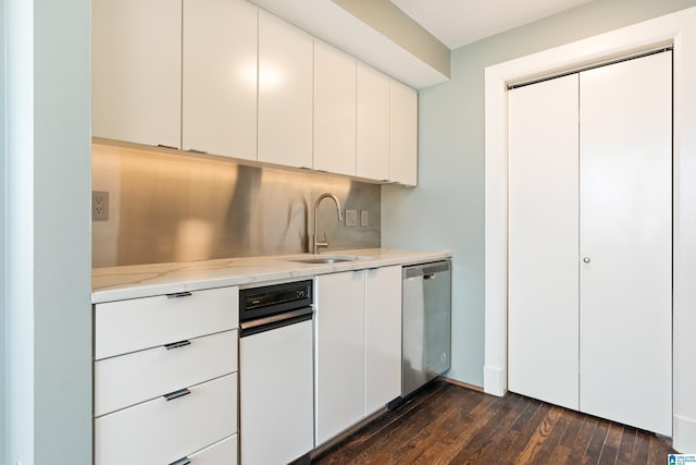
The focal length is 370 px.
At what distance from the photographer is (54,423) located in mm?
990

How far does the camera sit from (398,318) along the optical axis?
2236 mm

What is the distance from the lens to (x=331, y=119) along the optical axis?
7.16ft

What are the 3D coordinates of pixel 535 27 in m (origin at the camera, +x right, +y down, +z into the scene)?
(1.21, -1.32, 2.38)

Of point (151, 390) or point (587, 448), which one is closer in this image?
point (151, 390)

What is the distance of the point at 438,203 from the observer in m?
2.81

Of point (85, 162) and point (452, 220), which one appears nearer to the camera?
point (85, 162)

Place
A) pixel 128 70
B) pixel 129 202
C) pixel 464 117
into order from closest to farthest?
pixel 128 70 < pixel 129 202 < pixel 464 117

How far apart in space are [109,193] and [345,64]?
1.49m

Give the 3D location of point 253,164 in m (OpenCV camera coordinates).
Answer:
(-0.52, -0.37, 2.04)

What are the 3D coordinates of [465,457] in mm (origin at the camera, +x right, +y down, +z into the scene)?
(579, 1105, 1807)

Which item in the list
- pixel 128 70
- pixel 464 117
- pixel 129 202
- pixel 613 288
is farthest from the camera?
pixel 464 117

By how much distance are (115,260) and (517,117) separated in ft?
8.26

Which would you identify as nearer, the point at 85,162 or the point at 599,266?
the point at 85,162

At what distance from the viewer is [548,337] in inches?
94.3

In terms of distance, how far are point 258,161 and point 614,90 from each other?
2074 mm

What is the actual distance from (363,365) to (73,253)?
1.44 m

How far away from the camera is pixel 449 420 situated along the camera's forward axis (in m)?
2.17

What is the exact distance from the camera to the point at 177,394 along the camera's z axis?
48.6 inches

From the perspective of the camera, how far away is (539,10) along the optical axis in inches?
88.9

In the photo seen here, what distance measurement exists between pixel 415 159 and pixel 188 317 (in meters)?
2.16

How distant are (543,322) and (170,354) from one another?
87.7 inches

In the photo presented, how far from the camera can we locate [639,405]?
6.82ft
